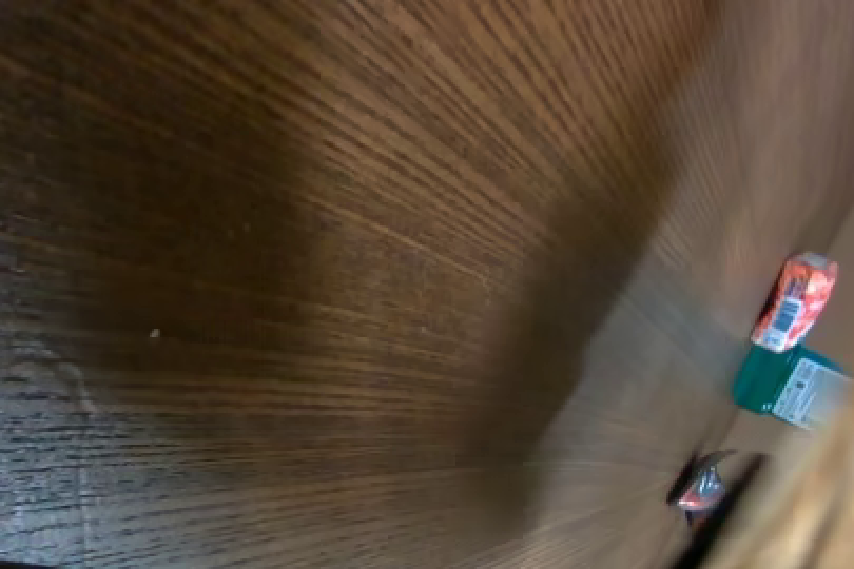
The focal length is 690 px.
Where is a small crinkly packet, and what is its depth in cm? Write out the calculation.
Pixel: (808, 272)
Endpoints: (774, 350), (818, 256)
Size in the image = √((818 − 774)² + (350 − 256)²) = 104 px
Physical size ≈ 7.5 cm
Depth = focal length × physical size / size in the image = 690 × 7.5 / 104 = 49.8 cm
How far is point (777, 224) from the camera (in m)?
0.400
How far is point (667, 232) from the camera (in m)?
0.235
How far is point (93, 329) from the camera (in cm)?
7.7
